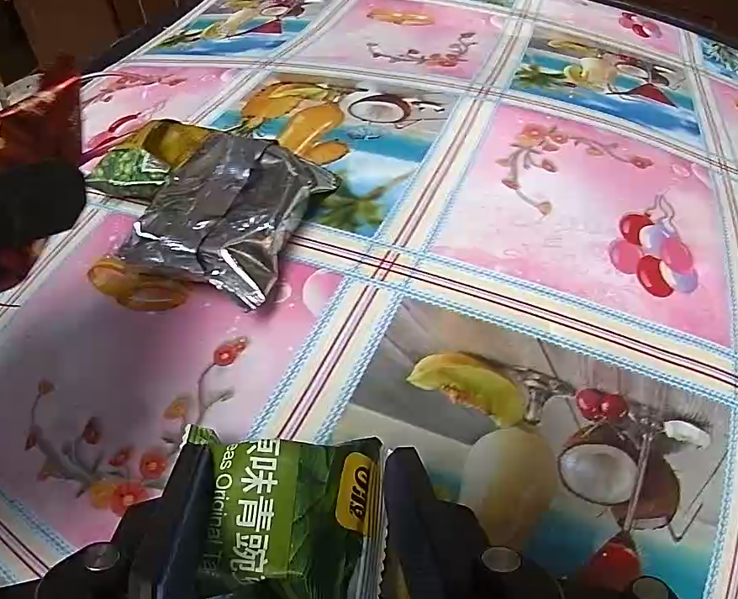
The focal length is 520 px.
Q: What's the depth of the silver foil packet at (x=218, y=227) in this frame? Answer in a sentence.
A: From where the picture was taken, the silver foil packet at (x=218, y=227) is about 17.6 cm away.
Q: I'd like the distance from the camera to the green snack packet at (x=294, y=528). Answer in a sentence.
A: From the viewpoint of this photo, the green snack packet at (x=294, y=528) is 9.6 cm away.
Q: How far apart, point to point, are the green snack packet at (x=294, y=528) and the silver foil packet at (x=218, y=227)? Answer in a sentence.
A: A string stretched from the green snack packet at (x=294, y=528) to the silver foil packet at (x=218, y=227) would measure 11.5 cm.
Q: Which one is more in the foreground, the point at (x=166, y=380) or the point at (x=577, y=518)? Answer in a sentence.
A: The point at (x=166, y=380) and the point at (x=577, y=518) differ in depth, and the closer of them is the point at (x=577, y=518).
Q: how far away is the point at (x=73, y=596) from the camera in this shot
Answer in a sentence.
A: The point at (x=73, y=596) is at a depth of 5.8 cm.
Q: Let me know how far beyond the point at (x=201, y=363) the point at (x=487, y=52) sits along the viewing direction. Answer in a sentence.
A: From the viewpoint, the point at (x=487, y=52) is farther than the point at (x=201, y=363) by approximately 15.4 cm.
Q: The point at (x=577, y=518) to the point at (x=201, y=363), how far? Answer in a sentence.
A: Measured point to point, the point at (x=577, y=518) and the point at (x=201, y=363) are 12.8 cm apart.
